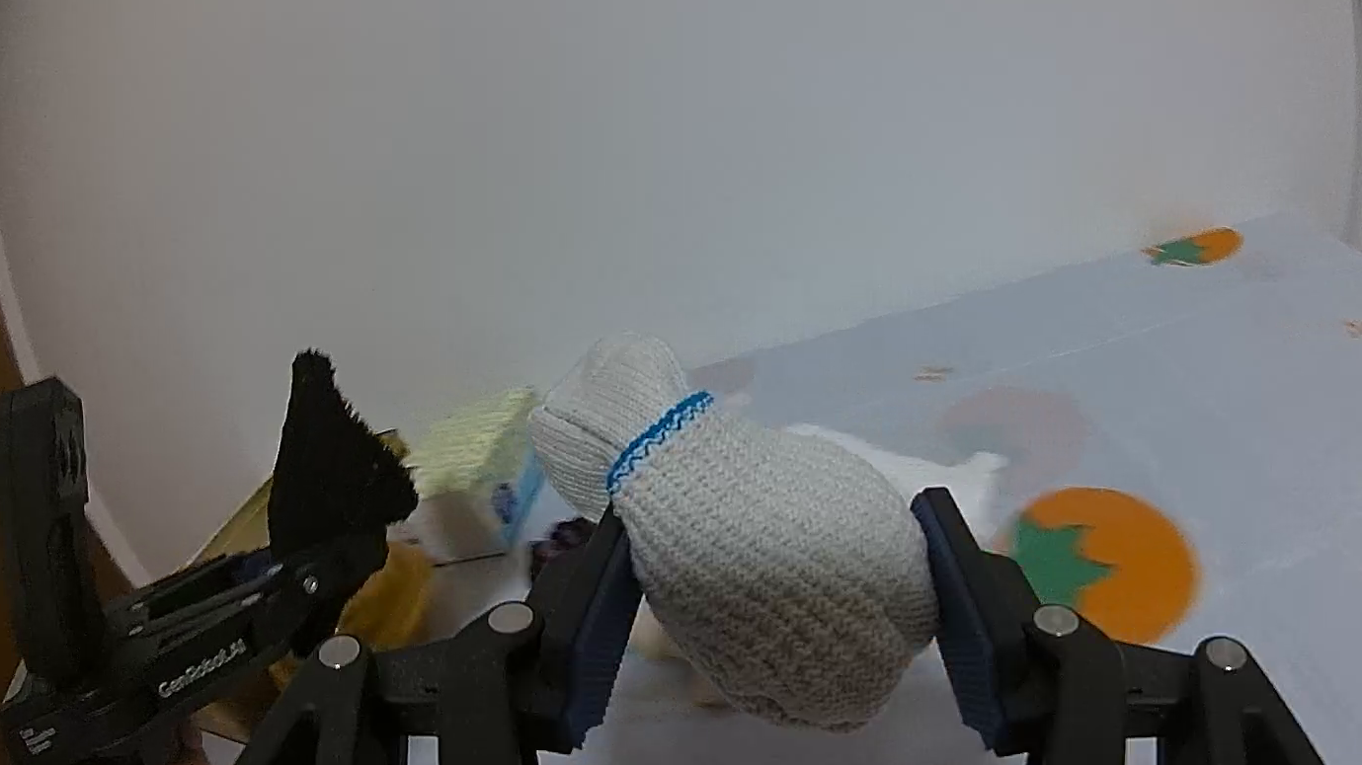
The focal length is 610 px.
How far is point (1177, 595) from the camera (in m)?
0.190
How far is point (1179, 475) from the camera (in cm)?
24.7
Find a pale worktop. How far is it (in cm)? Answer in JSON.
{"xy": [1265, 376], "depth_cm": 27.5}
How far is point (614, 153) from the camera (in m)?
0.453
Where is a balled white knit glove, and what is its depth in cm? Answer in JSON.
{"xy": [771, 553], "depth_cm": 9.9}
